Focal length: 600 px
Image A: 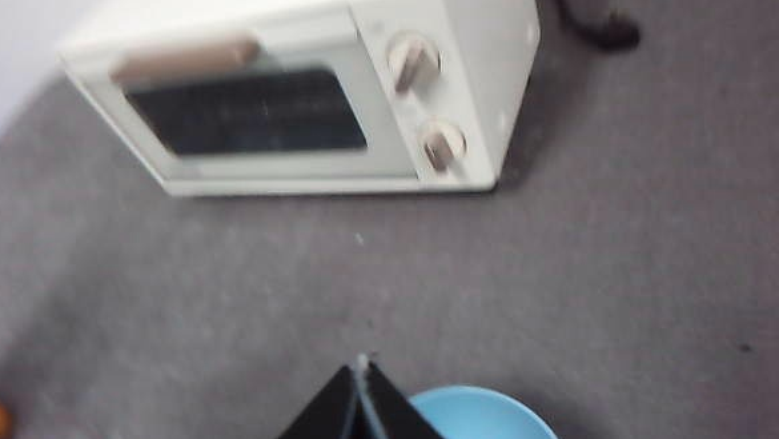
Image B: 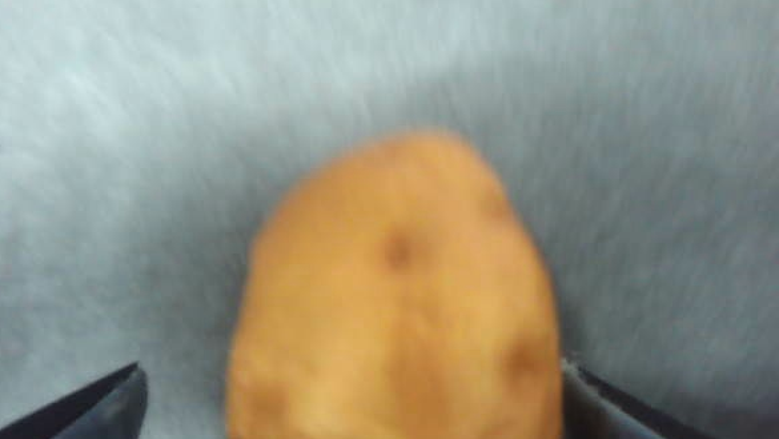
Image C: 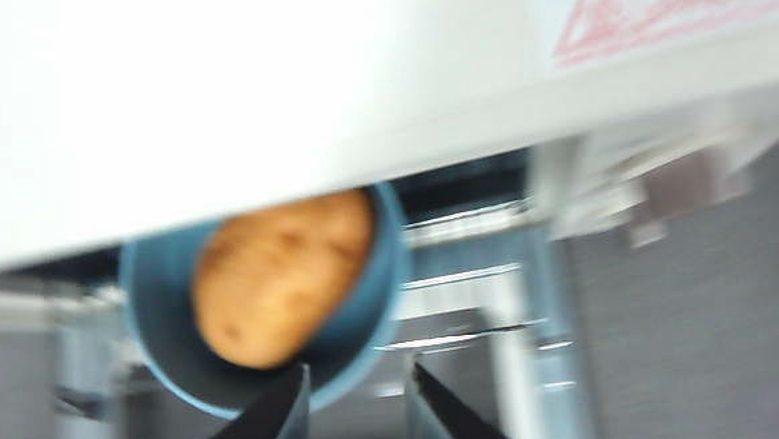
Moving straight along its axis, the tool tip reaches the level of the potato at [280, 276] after 0.104 m.
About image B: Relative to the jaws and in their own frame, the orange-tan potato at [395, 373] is 0.005 m to the right, 0.024 m up and 0.037 m back.
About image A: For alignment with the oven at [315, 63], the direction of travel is left.
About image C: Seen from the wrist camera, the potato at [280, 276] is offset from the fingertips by 0.033 m to the left.
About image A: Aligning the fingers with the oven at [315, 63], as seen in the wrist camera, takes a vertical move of 0.049 m up.
